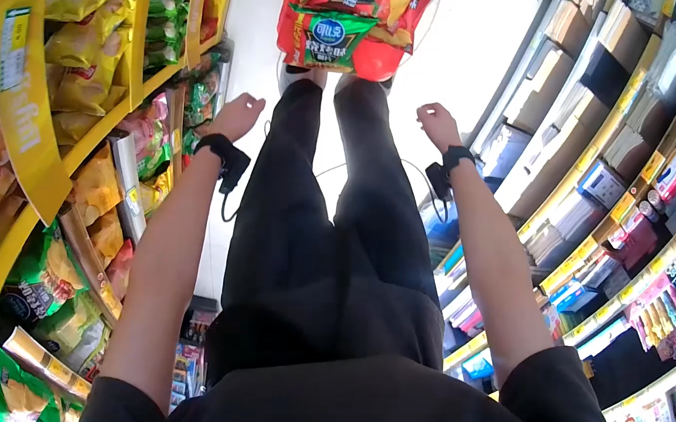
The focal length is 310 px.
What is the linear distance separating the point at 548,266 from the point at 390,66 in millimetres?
845

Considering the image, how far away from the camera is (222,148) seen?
41.7cm

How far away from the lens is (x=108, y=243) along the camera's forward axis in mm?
569

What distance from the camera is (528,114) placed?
98.0 cm

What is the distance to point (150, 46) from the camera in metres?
0.590

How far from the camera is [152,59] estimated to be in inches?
23.88

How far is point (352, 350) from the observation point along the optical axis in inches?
13.84

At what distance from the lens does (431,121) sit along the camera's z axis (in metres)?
0.525

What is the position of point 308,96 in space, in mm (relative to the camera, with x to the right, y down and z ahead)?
(-99, -381, 968)

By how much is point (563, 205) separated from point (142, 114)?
126.5 centimetres

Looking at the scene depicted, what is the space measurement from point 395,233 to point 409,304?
0.457 ft

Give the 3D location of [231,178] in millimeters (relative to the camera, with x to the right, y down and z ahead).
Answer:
(-165, -50, 449)

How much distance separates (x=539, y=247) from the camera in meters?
0.882

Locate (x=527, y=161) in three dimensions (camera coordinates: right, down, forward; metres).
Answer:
(0.681, -0.181, 0.935)

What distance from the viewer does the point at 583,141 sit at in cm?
80.9
